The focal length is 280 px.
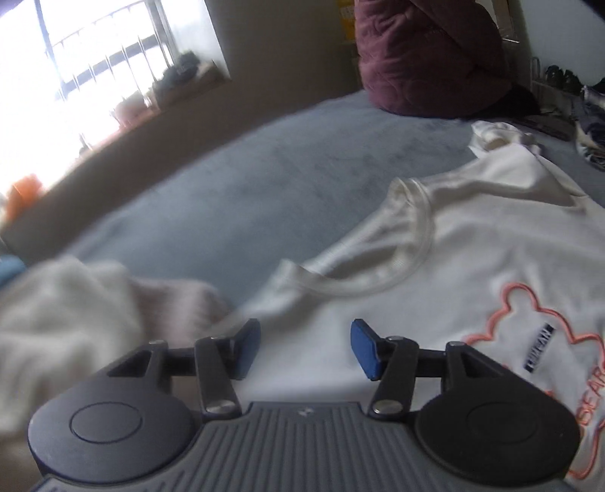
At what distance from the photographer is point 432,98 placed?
0.53m

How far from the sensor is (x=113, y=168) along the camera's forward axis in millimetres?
982

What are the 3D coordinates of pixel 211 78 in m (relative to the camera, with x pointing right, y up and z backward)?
(-0.469, 0.899, -1.151)

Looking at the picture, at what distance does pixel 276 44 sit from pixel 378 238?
52.79 inches

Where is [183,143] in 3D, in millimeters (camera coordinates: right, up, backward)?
(-544, 514, -1111)

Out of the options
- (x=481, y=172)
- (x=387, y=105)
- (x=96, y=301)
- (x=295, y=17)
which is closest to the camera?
(x=96, y=301)

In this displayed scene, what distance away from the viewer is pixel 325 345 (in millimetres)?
213

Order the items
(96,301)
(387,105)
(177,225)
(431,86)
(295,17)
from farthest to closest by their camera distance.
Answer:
1. (295,17)
2. (387,105)
3. (431,86)
4. (177,225)
5. (96,301)

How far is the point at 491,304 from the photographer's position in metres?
0.19

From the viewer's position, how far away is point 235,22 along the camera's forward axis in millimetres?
954

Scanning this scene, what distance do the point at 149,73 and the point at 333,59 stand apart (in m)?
1.17

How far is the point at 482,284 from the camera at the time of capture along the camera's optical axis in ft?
0.68

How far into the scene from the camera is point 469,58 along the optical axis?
0.43m

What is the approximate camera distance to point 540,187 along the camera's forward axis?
26.4 centimetres

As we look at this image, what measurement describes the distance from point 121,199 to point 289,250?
111.9 centimetres

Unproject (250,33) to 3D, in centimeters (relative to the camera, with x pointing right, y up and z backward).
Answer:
(-26.3, 107.3, -101.4)

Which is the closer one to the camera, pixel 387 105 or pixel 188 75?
pixel 387 105

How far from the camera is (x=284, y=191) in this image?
1.306ft

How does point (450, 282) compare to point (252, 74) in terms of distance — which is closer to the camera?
point (450, 282)

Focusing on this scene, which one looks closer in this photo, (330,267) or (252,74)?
(330,267)

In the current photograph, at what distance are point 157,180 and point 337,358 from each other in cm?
120.8

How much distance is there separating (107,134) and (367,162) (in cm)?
175.5

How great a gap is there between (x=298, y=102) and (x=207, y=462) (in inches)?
59.36
